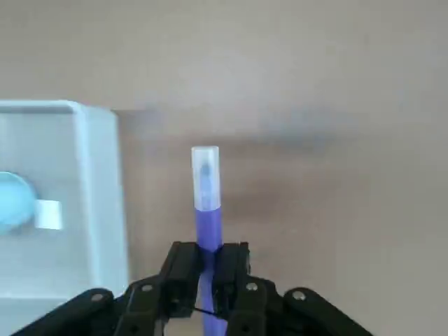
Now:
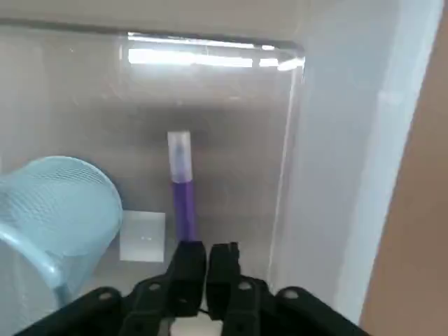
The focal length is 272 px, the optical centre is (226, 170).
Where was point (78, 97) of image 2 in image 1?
[9, 142]
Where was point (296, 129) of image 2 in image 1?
[119, 153]
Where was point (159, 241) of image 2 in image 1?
[56, 216]
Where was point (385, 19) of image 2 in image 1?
[155, 94]
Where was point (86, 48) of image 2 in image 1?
[11, 119]
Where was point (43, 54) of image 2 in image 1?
out of view
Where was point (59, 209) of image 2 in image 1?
out of view
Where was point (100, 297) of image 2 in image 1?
on the gripper
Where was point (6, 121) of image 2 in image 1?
out of view
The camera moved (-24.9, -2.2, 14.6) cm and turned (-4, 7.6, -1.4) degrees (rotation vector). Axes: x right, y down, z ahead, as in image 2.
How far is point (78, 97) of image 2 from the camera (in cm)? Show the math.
In image 1: (9, 142)
Lens distortion: small
Corrected for the turn = (9, 142) rotated by (4, -7.6, 1.4) degrees = (-59, 111)
Shift in x = -59 - 78 = -137 px
Pixels from centre = -59 - 226 = -285 px
Depth = (focal length × move right - pixels from centre × move ahead) / shift = (272 × (-24.9) - (-285) × 14.6) / (-137) = (-6772.8 - (-4161)) / (-137) = -2611.8 / (-137) = 19.1 cm
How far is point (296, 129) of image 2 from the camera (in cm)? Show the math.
In image 1: (119, 153)
Lens distortion: small
Corrected for the turn = (119, 153) rotated by (4, -7.6, 1.4) degrees = (74, 129)
Shift in x = 74 - 296 = -222 px
Pixels from centre = 74 - 226 = -152 px
Depth = (focal length × move right - pixels from centre × move ahead) / shift = (272 × (-24.9) - (-152) × 14.6) / (-222) = (-6772.8 - (-2219.2)) / (-222) = -4553.6 / (-222) = 20.5 cm
